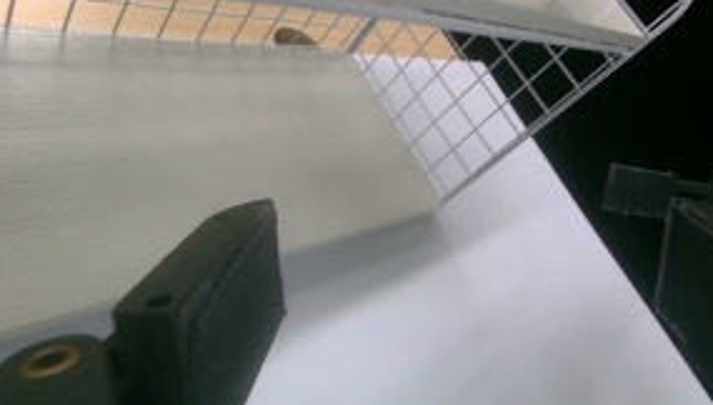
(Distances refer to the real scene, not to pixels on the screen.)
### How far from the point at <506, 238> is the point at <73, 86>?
They're about 0.339m apart.

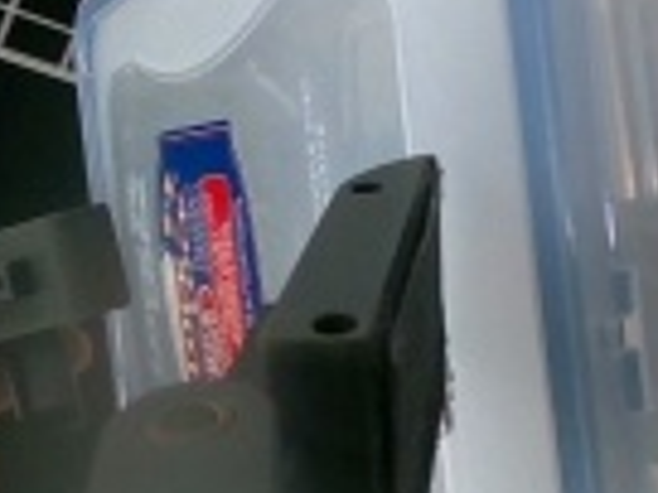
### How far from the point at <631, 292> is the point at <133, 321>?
They're about 0.203m apart.

